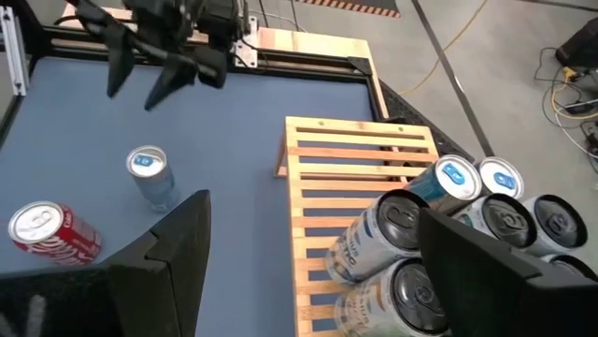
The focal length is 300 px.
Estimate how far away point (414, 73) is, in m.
2.196
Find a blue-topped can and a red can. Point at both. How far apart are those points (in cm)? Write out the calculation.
Blue-topped can: at (148, 167), depth ≈ 41.2 cm
Red can: at (50, 233), depth ≈ 35.8 cm
Offset across the image ≈ 12.1 cm
Depth offset = 41.2 - 35.8 = 5.4 cm
Straight-line distance = sqrt(offset across the image^2 + depth offset^2) = sqrt(12.1^2 + 5.4^2) = 13.3 cm
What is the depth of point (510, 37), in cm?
277.6
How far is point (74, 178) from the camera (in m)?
0.510
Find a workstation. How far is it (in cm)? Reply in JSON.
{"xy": [225, 132], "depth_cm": 62.2}
